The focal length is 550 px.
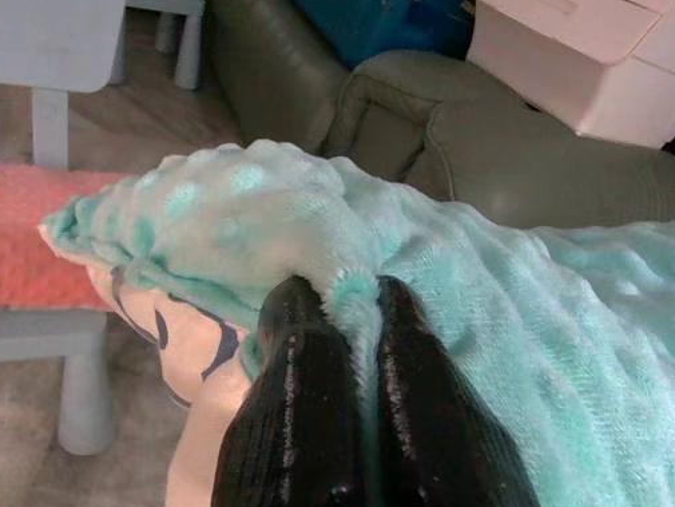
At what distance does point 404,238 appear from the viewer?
0.134m

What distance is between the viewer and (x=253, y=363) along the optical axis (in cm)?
11.0

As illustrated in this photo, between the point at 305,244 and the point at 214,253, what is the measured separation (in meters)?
0.031

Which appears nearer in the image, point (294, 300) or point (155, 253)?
point (294, 300)

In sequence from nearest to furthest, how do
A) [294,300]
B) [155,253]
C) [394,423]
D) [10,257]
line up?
[394,423] → [294,300] → [155,253] → [10,257]

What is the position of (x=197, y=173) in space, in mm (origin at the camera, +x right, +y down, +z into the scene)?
(-38, -22, 148)

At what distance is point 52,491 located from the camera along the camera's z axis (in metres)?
0.787

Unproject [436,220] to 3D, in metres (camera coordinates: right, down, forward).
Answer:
(0.027, -0.009, 0.152)

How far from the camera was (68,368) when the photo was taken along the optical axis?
723 mm

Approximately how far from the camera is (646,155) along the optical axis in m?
1.005

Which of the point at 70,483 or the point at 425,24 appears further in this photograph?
the point at 425,24

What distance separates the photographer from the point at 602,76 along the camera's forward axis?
874 millimetres

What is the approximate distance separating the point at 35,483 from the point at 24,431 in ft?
0.295

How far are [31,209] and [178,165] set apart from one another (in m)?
0.645

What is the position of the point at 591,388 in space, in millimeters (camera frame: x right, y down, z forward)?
(51, 27, 111)

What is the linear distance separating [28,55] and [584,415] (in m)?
0.791

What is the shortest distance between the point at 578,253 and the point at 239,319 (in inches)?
5.08

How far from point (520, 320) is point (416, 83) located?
0.867 m

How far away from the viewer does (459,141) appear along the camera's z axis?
826 millimetres

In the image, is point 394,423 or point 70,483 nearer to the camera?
point 394,423

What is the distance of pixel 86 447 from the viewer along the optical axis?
825 mm

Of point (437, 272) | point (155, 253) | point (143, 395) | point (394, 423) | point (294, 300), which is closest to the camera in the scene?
point (394, 423)

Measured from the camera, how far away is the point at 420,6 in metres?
1.039
